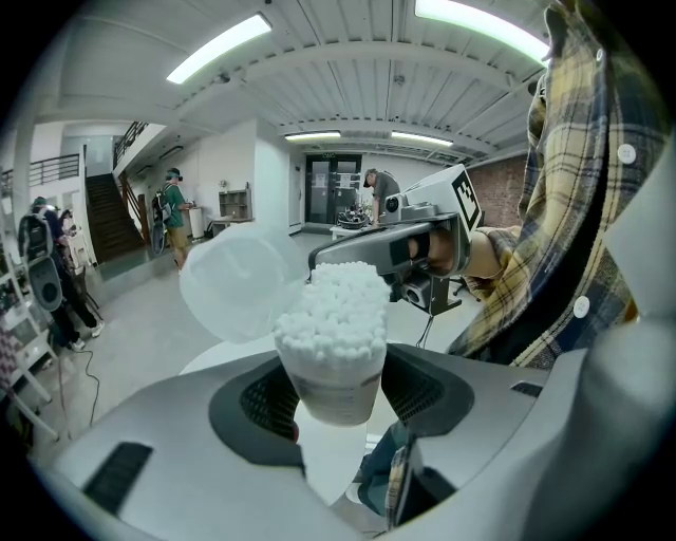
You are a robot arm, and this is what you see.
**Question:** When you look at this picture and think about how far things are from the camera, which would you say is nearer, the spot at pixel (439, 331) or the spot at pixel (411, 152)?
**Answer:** The spot at pixel (439, 331)

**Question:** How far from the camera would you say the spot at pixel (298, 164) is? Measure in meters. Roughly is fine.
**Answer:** About 4.3 m

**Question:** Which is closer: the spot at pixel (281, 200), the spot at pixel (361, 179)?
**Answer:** The spot at pixel (281, 200)

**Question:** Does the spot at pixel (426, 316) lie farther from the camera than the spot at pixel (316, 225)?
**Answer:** No

